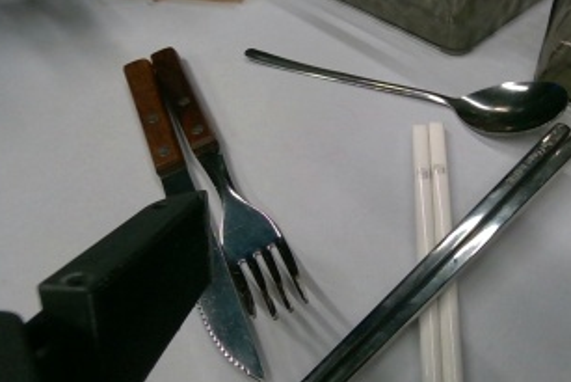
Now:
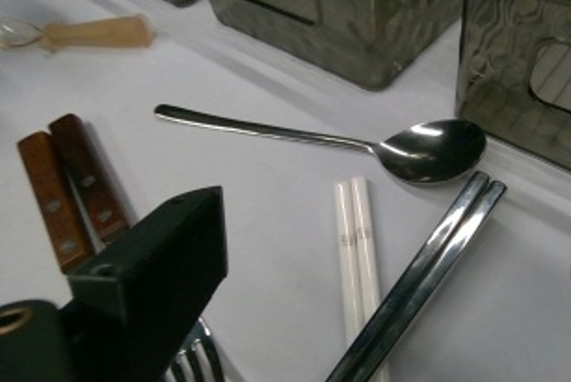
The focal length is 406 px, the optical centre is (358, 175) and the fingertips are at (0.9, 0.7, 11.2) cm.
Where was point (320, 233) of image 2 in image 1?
[396, 167]
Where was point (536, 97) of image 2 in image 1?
out of view
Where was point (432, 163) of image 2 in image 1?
[510, 116]
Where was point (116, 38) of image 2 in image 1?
out of view
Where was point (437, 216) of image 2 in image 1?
[508, 166]
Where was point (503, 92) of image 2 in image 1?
out of view
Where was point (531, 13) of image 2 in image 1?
out of view
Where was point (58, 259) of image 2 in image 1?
[154, 162]
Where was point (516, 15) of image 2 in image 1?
out of view
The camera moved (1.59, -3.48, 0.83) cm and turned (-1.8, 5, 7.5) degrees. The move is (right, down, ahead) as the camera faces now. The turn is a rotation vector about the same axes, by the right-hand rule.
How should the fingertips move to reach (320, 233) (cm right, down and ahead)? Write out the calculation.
In image 1: (396, 167)
Lens distortion: small
With the camera's turn undone = (396, 167) rotated by (1.8, -5, -7.5) degrees = (358, 152)
Disparity in y = 152 - 233 = -81 px
Pixels from centre = 152 - 175 = -23 px
Depth = (focal length * move down - pixels from centre * move ahead) / disparity = (406 * (-3.48) - (-23) * 0.83) / (-81) = (-1412.88 - (-19.09)) / (-81) = -1393.79 / (-81) = 17.2 cm
Right of the camera = (x - centre x) * depth / focal length = (320 - 358) * 17.2 / 406 = -1.6 cm
Down from the camera = (y - centre y) * depth / focal length = (233 - 175) * 17.2 / 406 = 2.5 cm
From the fingertips = (right, down, depth) - fingertips = (-1.6, 2.5, 17.2) - (0.9, 0.7, 11.2) = (-2.5, 1.8, 6.0) cm
Between the fingers? no
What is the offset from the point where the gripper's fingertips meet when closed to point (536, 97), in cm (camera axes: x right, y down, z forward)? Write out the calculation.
In image 1: out of view, so can't triangulate
Depth by eye ≈ 16.6 cm
Right of the camera = (x - centre x) * depth / focal length = (536 - 358) * 16.6 / 406 = 7.3 cm
Down from the camera = (y - centre y) * depth / focal length = (97 - 175) * 16.6 / 406 = -3.2 cm
From the fingertips = (right, down, depth) - fingertips = (7.3, -3.2, 16.6) - (0.9, 0.7, 11.2) = (6.4, -3.9, 5.4) cm
Between the fingers? no
